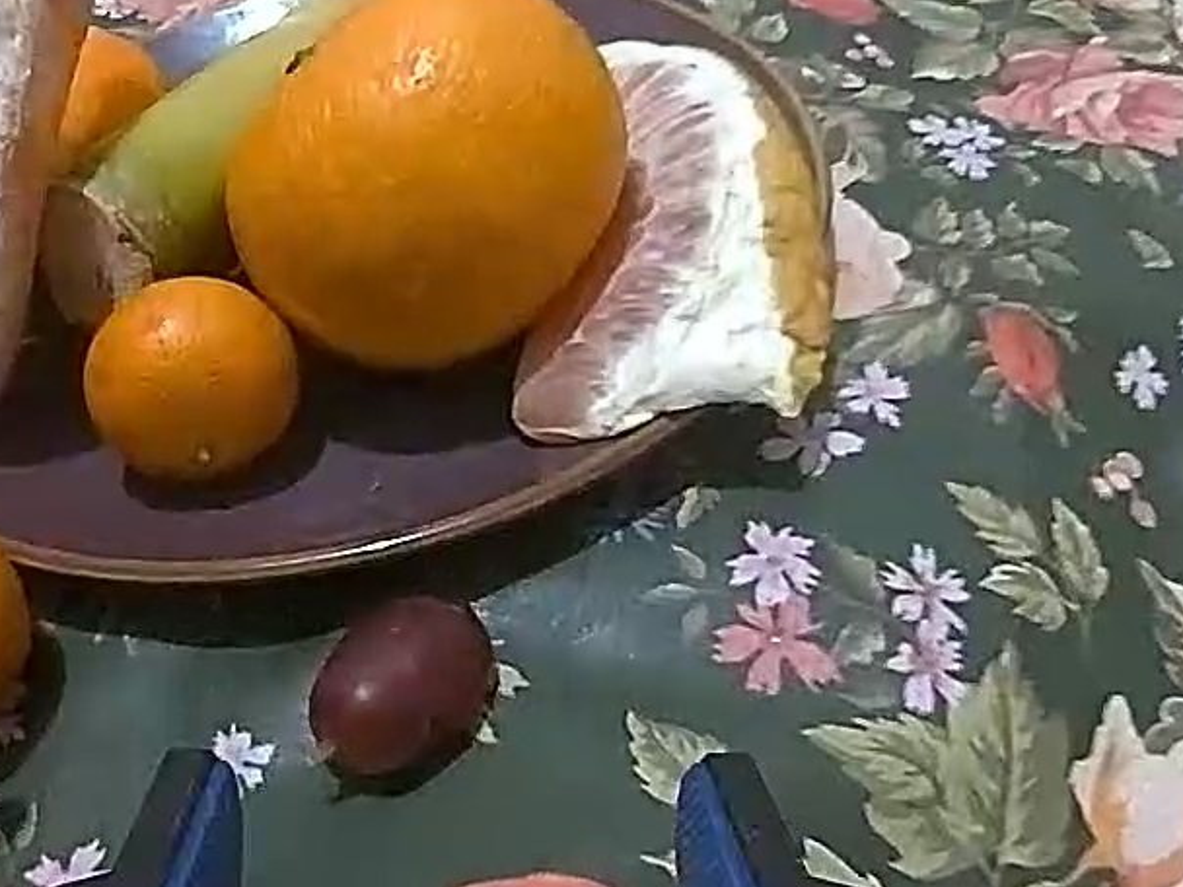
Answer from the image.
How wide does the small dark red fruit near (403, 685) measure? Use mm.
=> Maybe 26 millimetres.
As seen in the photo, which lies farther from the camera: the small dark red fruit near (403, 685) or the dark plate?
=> My answer is the dark plate.
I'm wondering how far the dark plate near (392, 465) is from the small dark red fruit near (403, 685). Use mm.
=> About 52 millimetres, straight-line.
